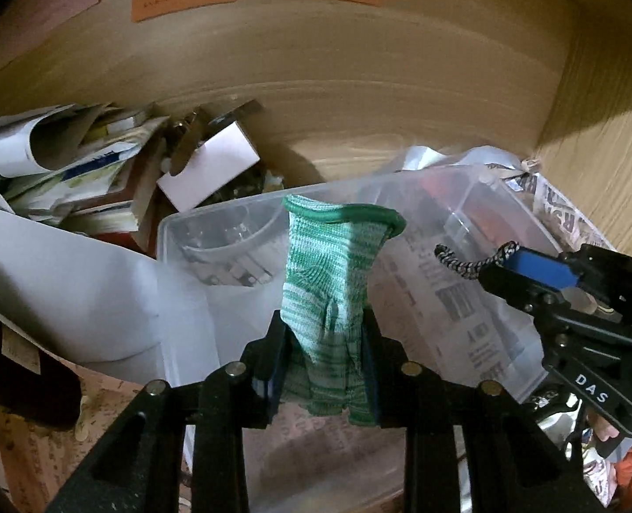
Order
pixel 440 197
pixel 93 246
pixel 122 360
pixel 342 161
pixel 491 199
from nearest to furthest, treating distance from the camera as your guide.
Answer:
pixel 93 246
pixel 122 360
pixel 491 199
pixel 440 197
pixel 342 161

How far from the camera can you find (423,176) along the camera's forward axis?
186mm

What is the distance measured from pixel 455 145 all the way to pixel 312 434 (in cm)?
34.3

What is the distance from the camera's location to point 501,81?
21.9cm

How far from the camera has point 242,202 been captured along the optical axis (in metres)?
0.150

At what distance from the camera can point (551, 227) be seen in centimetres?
26.9

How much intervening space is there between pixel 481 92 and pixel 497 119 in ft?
0.187

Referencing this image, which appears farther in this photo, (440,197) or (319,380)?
(440,197)

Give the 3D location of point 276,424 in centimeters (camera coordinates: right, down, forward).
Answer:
(-2.5, 10.3, 14.2)

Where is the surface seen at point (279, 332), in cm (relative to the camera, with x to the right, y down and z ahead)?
(-1.4, 2.8, 9.6)

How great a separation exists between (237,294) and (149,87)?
191mm

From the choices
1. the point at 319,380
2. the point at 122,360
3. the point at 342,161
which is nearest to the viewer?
the point at 319,380

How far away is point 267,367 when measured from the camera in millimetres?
78

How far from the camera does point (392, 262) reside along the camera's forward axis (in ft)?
0.725

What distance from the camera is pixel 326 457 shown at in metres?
0.130

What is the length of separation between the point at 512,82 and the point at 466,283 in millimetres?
269

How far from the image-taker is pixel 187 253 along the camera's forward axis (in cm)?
16.8

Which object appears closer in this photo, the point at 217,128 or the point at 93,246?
the point at 93,246

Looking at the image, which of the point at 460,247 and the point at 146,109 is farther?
the point at 460,247

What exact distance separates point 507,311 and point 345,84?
0.832 feet

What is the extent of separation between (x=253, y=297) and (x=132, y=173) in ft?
0.399

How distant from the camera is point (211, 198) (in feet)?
0.612

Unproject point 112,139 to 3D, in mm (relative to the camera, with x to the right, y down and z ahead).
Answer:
(-131, -73, 124)
